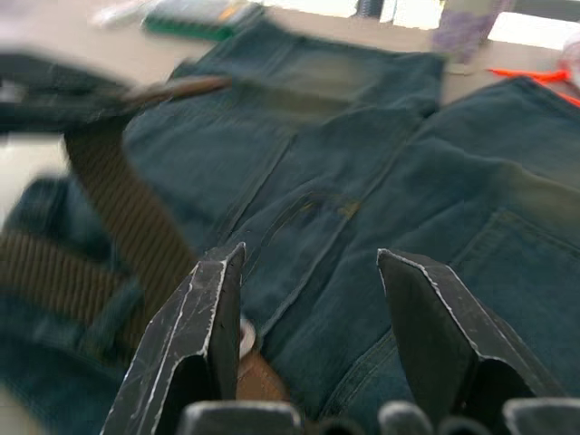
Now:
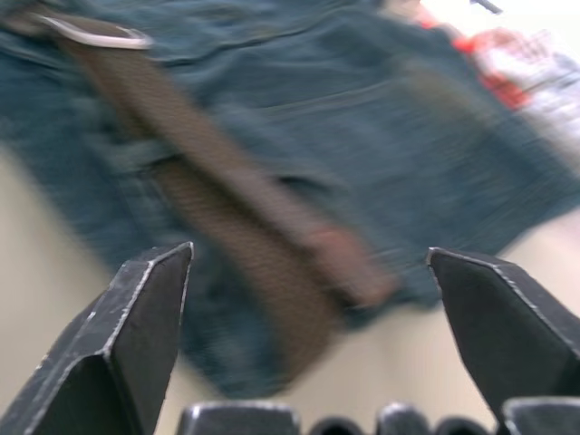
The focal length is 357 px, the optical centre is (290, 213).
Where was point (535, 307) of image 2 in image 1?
on the gripper
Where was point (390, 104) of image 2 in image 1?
[538, 239]
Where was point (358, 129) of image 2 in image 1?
[522, 297]
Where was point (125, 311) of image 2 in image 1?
on the gripper
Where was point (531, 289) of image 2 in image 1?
on the gripper
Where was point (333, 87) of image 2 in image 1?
[468, 247]
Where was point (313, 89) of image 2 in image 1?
[449, 263]
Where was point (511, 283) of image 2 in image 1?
on the gripper
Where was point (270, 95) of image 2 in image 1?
hidden
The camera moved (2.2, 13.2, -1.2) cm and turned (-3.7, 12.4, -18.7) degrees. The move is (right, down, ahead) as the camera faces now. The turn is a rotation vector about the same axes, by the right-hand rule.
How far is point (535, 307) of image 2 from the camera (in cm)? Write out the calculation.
Match in image 1: it moves with the camera, so can't triangulate
Depth ≈ 6.4 cm
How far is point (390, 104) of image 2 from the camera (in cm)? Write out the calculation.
Match in image 1: (538, 239)
Lens distortion: small
With the camera's turn undone = (538, 239) rotated by (3.7, -12.4, 18.7) degrees = (422, 272)
Disparity in y = 272 − 104 = 168 px
Pixels from centre = 272 − 213 = 59 px
Depth = (focal length × move down − pixels from centre × move ahead) ÷ disparity = (357 × 13.2 − 59 × (-1.2)) ÷ 168 = (4712.4 − (-70.8)) ÷ 168 = 4783.2 ÷ 168 = 28.5 cm
